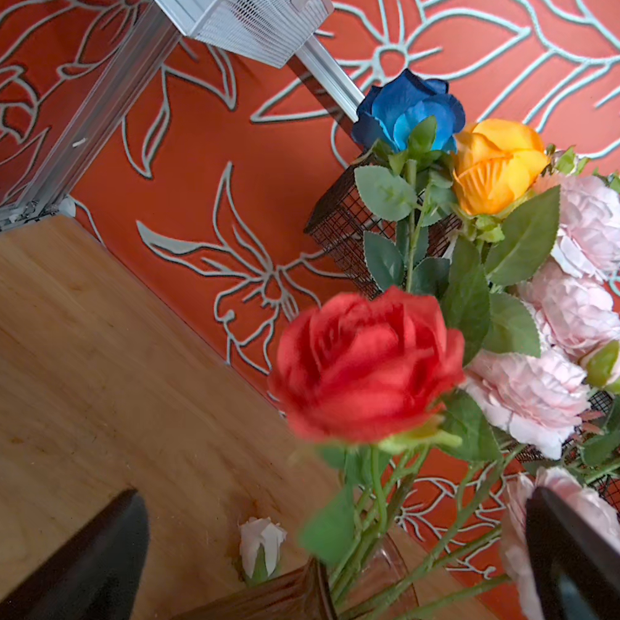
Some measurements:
is the orange-yellow bloom at (503, 158) left of the jaws No.
pointing at the vase at (281, 619): required horizontal and vertical move
Give it in cm. Left by 3 cm, down by 22 cm.
how far do I still have to push forward to be even with the vase at (281, 619)
Give it in cm. 9 cm.
From the fingertips, how far forward (along the gripper axis) is the orange-yellow bloom at (503, 158) (cm)? 20 cm.
Figure out if the end effector must move up or down in its own image frame to point at the orange-yellow bloom at (503, 158). Up.
